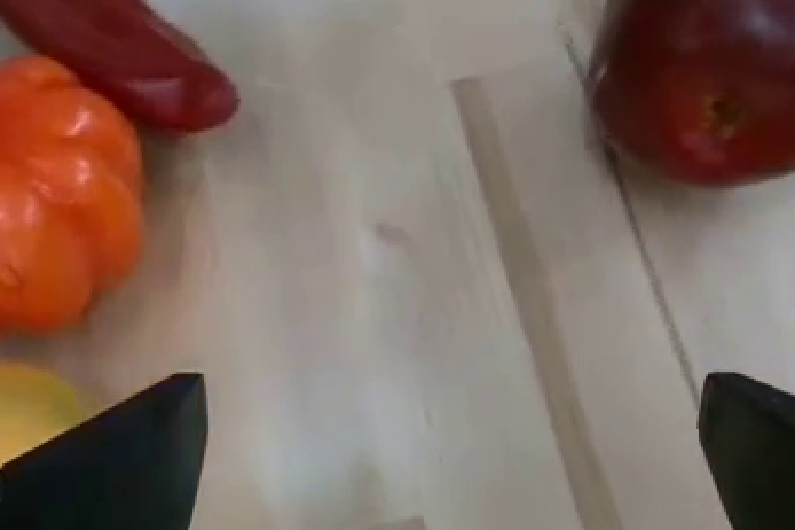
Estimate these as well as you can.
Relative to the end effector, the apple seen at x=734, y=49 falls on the right.
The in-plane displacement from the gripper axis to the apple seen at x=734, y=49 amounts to 2.8 inches right and 1.8 inches up.
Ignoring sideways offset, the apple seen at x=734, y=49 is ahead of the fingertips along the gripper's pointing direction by 3.8 inches.
